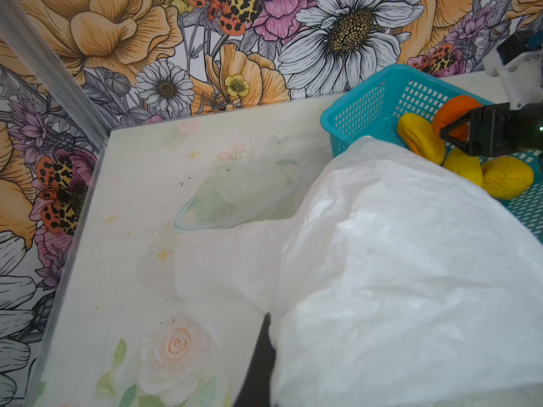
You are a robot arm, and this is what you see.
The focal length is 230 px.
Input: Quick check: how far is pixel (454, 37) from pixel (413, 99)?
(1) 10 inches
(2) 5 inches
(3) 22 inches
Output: 1
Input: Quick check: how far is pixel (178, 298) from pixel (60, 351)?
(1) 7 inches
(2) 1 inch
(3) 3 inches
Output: 1
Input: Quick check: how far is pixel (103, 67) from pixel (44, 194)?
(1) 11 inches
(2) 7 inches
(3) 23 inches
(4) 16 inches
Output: 1
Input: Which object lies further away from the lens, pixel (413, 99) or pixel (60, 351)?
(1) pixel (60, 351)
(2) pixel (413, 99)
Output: 2
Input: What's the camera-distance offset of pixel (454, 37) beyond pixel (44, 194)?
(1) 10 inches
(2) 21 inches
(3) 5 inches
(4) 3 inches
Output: 3
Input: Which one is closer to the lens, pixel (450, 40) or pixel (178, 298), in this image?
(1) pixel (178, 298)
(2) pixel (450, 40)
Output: 1
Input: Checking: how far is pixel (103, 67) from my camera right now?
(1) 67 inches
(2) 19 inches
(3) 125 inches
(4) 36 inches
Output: 2
